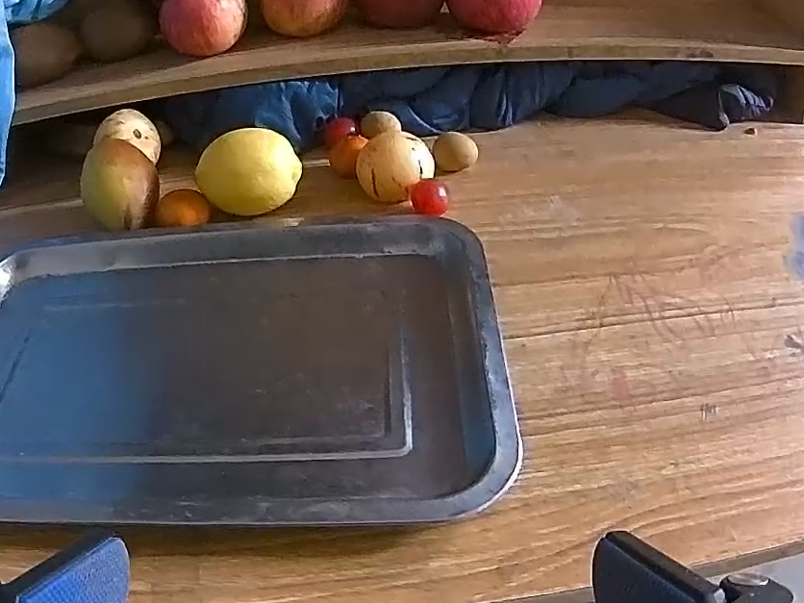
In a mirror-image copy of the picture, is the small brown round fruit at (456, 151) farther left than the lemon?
yes
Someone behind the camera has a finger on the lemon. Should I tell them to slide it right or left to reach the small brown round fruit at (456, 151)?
right
